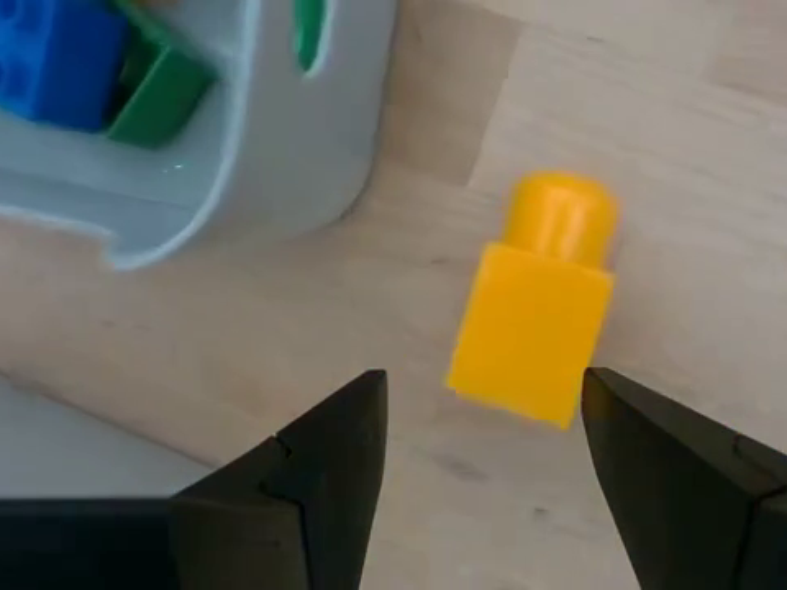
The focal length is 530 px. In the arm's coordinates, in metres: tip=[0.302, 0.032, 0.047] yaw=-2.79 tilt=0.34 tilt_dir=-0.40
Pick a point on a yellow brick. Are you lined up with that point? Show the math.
Yellow brick: at (536, 307)
Where the gripper would land: (497, 365)
Error right in the picture ≈ 0.008 m
Error up in the picture ≈ 0.014 m
Picture right, in the arm's axes = (cos(yaw), sin(yaw)) = (cos(-2.79), sin(-2.79)) = (-0.939, -0.344)
Picture up, in the arm's axes = (-sin(yaw), cos(yaw)) = (0.344, -0.939)
Move = error right × picture right + error up × picture up = 0.008 × (-0.939, -0.344) + 0.014 × (0.344, -0.939) = (-0.003, -0.016) m
New position = tip + move = (0.302, 0.032) + (-0.003, -0.016) = (0.299, 0.016) m
Length of the move = √((-0.003)² + (-0.016)²) = 0.016 m
Lined up (within 0.02 m)? 0.016 < 0.02, so yes
